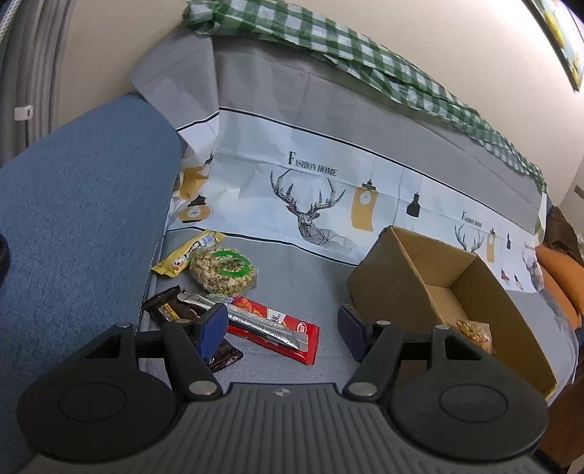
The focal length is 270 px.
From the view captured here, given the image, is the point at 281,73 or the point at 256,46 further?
the point at 281,73

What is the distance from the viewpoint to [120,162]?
226 millimetres

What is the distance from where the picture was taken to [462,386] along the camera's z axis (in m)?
0.053

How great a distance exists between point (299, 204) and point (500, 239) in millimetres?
866

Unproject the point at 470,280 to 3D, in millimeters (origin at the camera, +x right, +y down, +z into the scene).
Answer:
(400, 77, 483)

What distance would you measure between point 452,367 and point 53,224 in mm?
211

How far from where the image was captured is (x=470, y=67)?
0.634 metres

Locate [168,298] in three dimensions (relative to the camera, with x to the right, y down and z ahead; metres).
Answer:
(-0.134, 0.063, 0.291)

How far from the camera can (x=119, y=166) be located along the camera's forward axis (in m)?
0.219

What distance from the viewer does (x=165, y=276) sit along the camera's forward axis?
332 mm

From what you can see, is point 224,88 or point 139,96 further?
point 224,88

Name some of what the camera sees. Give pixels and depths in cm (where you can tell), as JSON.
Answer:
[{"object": "round nut cake", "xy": [222, 269], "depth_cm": 34.1}, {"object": "green checked cloth", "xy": [365, 47], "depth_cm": 48.6}, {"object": "yellow bar", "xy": [186, 251], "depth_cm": 34.5}, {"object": "dark chocolate wrapper", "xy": [164, 306], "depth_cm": 28.1}, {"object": "orange cushion", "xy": [562, 277]}, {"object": "open cardboard box", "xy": [401, 284], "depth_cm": 33.5}]

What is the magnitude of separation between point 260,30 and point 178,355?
0.538 meters

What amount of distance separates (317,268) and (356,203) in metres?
0.254

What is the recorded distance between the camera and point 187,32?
1.202 feet

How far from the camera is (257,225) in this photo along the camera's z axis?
487mm

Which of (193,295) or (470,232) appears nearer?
(193,295)

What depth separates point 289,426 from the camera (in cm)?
4.9
